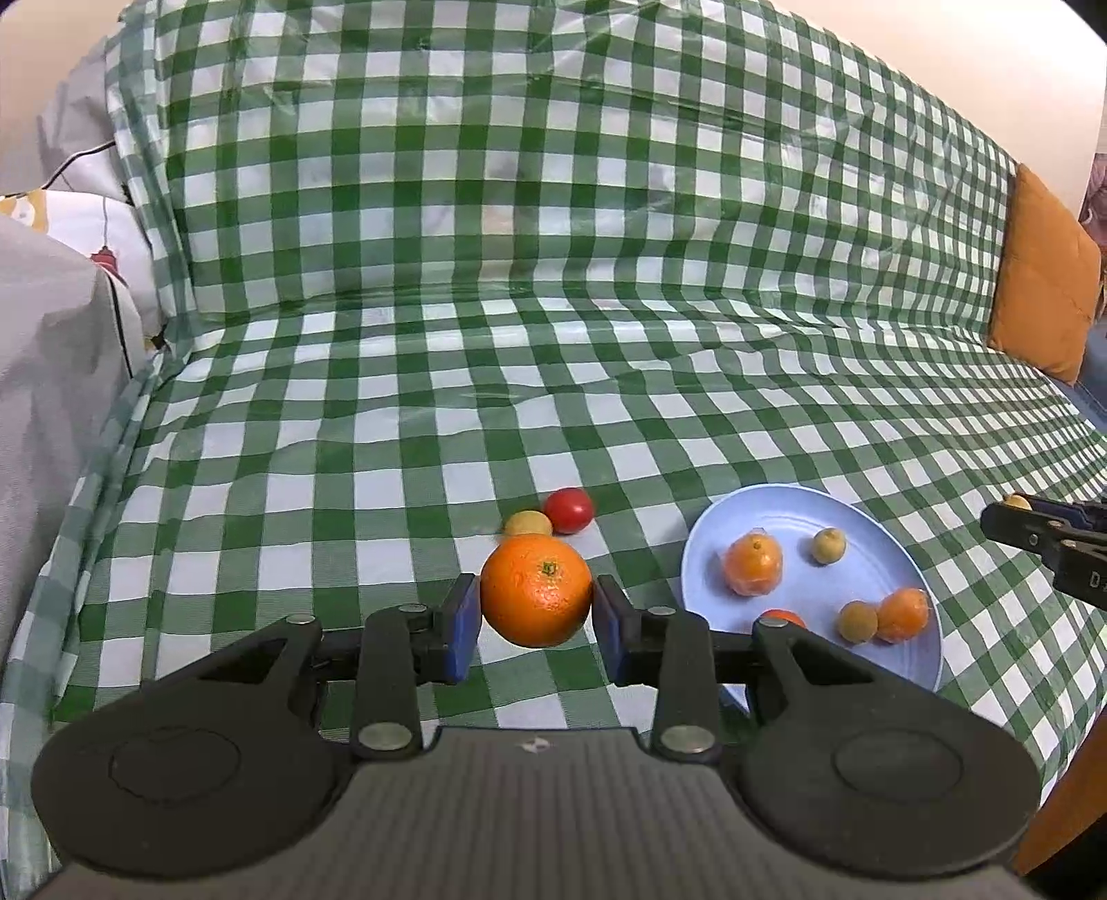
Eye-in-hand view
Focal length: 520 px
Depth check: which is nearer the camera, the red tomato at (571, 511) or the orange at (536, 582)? the orange
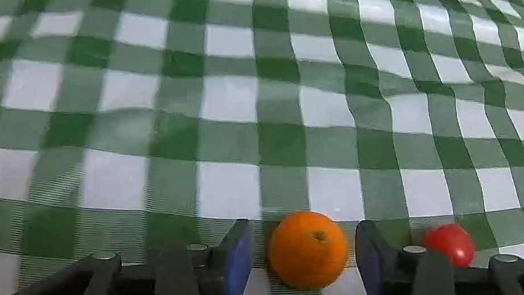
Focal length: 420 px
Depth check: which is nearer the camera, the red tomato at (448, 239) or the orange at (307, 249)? the orange
